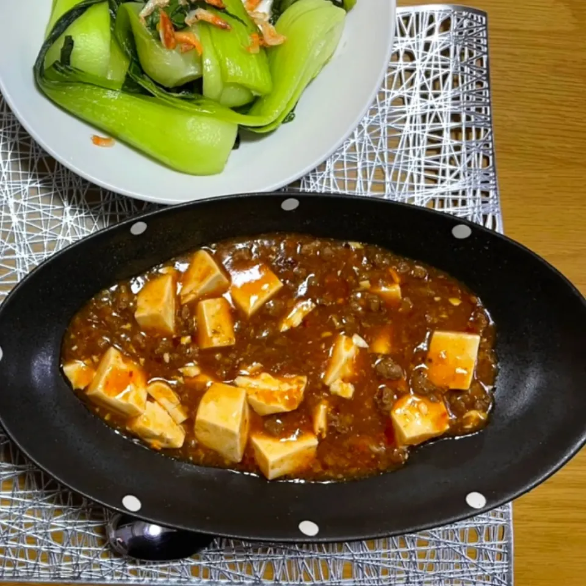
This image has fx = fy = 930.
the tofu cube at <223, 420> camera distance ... 17.0 inches.
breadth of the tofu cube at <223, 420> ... 1.0 inches.
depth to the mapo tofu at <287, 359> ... 17.6 inches.
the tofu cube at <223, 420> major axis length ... 1.4 inches.
